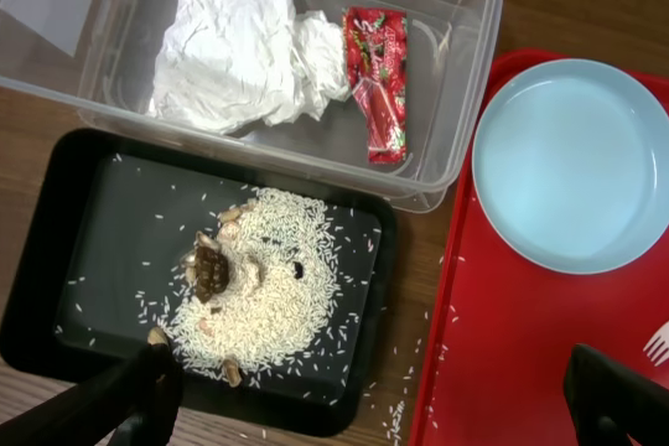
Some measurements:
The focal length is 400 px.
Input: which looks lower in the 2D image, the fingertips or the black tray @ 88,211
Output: The fingertips
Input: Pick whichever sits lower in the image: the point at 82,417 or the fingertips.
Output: The point at 82,417
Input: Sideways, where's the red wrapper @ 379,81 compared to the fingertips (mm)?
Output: Right 5 mm
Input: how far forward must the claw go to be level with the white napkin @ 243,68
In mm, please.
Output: Around 280 mm
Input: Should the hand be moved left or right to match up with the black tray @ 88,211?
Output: Left
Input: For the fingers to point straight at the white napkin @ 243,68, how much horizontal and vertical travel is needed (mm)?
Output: Left 107 mm, up 42 mm
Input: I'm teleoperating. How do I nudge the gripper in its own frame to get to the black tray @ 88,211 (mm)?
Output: Left 240 mm, down 65 mm, forward 234 mm
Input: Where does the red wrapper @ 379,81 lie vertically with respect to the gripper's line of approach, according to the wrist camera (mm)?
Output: Up 32 mm
